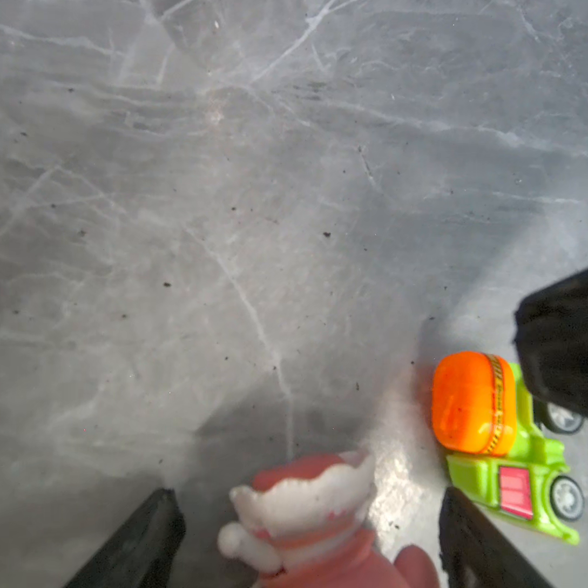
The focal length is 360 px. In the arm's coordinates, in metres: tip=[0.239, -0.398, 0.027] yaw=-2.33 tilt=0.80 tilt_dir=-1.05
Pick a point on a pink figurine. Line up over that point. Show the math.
Pink figurine: pixel (323, 546)
Where the gripper would land: (303, 512)
Gap right in the picture ≈ 0.001 m
Gap up in the picture ≈ -0.004 m
Picture right, in the arm's axes = (cos(yaw), sin(yaw)) = (cos(-2.33), sin(-2.33)) = (-0.688, -0.725)
Picture up, in the arm's axes = (-sin(yaw), cos(yaw)) = (0.725, -0.688)
Move = gap right × picture right + gap up × picture up = 0.001 × (-0.688, -0.725) + (-0.004) × (0.725, -0.688) = (-0.004, 0.002) m
Target = tip + move = (0.239, -0.398) + (-0.004, 0.002) = (0.235, -0.396) m
Distance to move = √((-0.004)² + 0.002²) = 0.004 m
Lined up before the move (within 0.02 m)? 0.004 < 0.02, so yes
